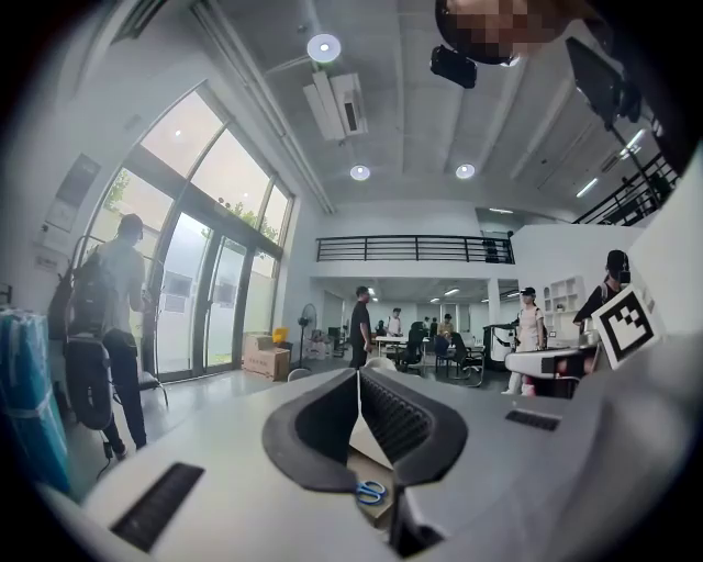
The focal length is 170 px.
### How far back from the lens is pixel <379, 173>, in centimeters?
451.8

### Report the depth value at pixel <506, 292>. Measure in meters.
4.705

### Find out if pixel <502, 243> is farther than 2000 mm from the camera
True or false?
True

